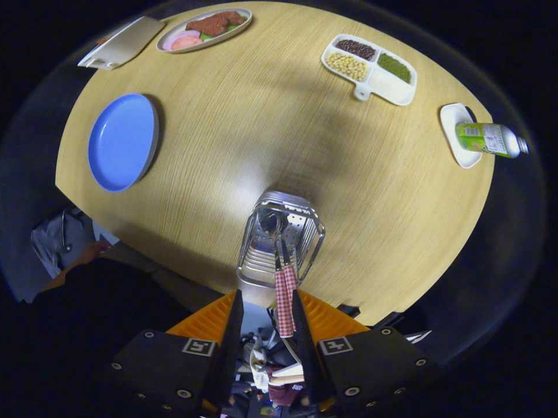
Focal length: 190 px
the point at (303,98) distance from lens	22.1 cm
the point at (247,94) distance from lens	22.3 cm
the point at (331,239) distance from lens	27.6 cm
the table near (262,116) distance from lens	23.2 cm
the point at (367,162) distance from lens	24.1 cm
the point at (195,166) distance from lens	25.5 cm
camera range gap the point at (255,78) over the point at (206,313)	11.8 cm
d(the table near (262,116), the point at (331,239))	22.6 cm
